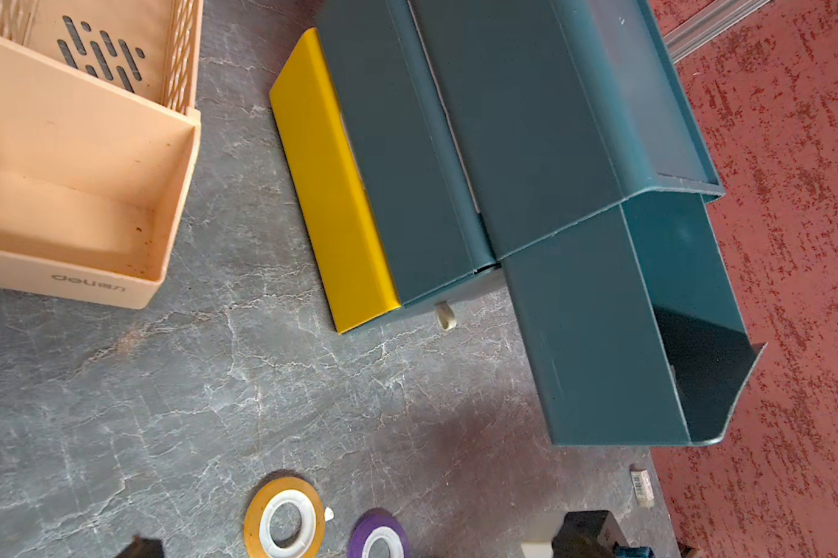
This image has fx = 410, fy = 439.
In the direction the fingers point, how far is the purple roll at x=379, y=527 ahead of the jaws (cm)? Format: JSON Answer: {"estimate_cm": 14.4}
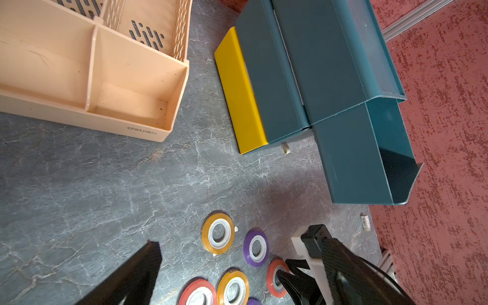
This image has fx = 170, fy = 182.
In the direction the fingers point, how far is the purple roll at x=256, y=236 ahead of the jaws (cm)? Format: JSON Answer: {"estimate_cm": 14.6}
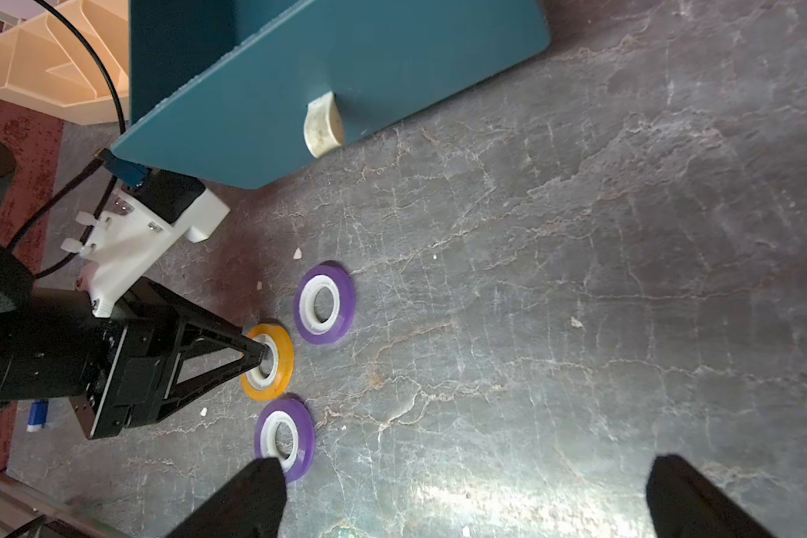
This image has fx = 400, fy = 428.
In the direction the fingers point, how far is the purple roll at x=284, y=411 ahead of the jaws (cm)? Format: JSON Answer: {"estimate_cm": 14.6}
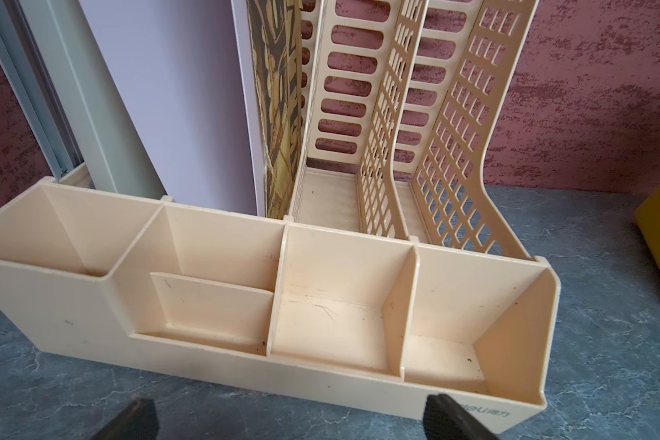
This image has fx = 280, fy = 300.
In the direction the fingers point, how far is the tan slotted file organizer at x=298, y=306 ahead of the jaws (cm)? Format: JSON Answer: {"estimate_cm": 10.8}
